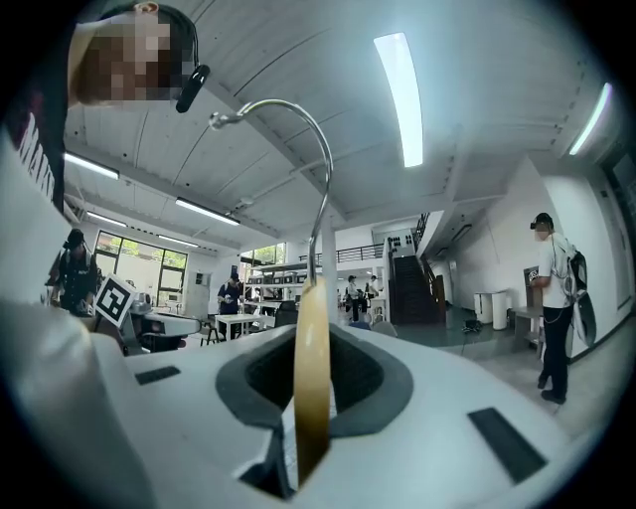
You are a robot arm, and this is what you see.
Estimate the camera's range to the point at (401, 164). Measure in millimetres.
About 1690 millimetres
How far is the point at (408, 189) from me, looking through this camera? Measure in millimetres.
About 2170 millimetres
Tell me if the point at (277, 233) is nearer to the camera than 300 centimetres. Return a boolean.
False
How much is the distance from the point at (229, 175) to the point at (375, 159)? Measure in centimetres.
About 202.7 centimetres
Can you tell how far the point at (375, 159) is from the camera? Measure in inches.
About 65.5 inches
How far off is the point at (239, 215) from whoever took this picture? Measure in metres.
About 2.974 metres
